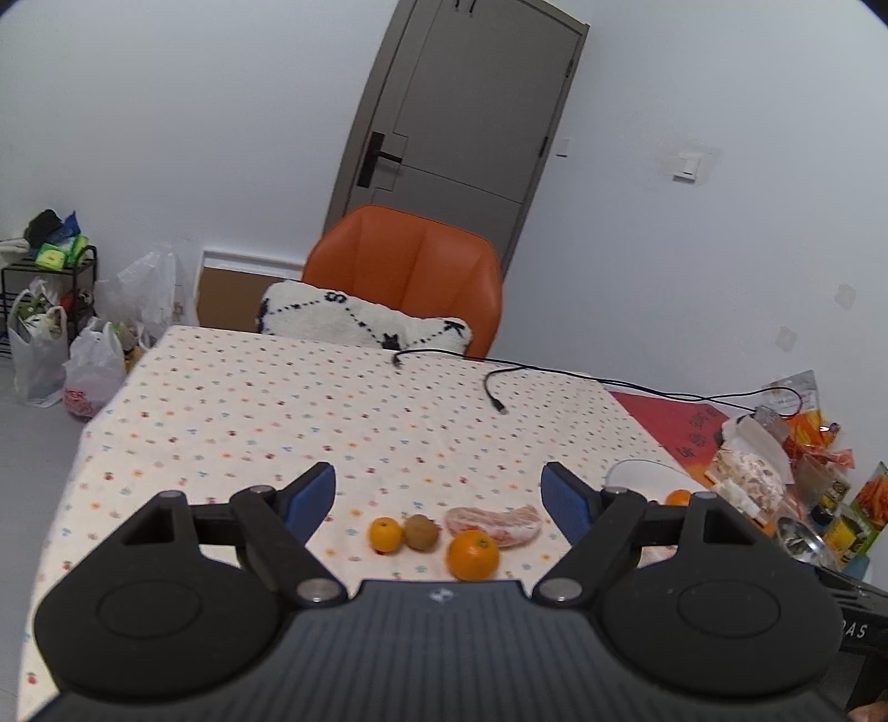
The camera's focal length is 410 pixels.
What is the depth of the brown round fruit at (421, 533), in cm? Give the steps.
Real size ≈ 2.5 cm
Edge pixels: (404, 533), (439, 533)
Size in pixels = 439 − 404 = 35 px
Distance = focal length × real size ÷ size in pixels = 410 × 2.5 ÷ 35 = 29.3 cm
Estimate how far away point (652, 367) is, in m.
1.138
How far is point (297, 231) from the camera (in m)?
1.546
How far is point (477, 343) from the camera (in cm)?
93.5
